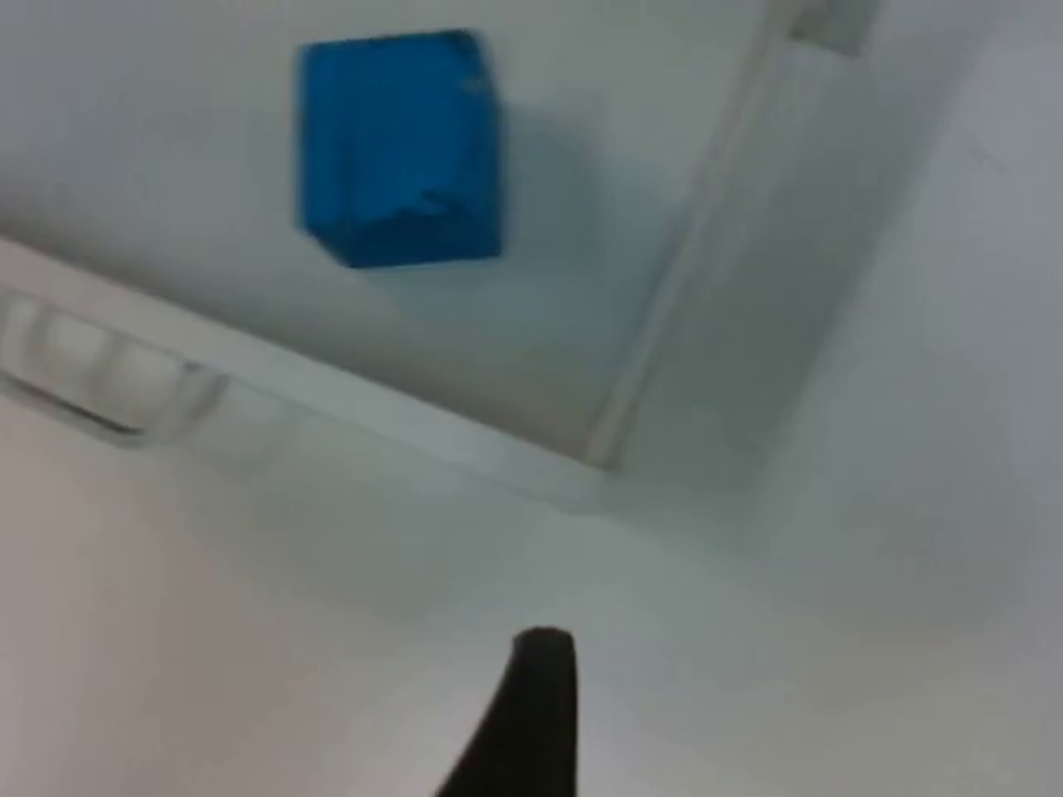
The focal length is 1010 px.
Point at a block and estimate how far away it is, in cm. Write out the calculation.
Location: (399, 146)
Endpoints: (389, 37), (407, 264)
Apparent size = sqrt((407 - 389)^2 + (264 - 37)^2) = 228 px
Real size: about 6.5 cm
Depth = focal length * real size / apparent size = 1010 * 6.5 / 228 = 28.8 cm
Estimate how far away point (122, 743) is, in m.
0.301
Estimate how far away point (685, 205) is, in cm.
32.4
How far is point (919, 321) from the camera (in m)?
0.311
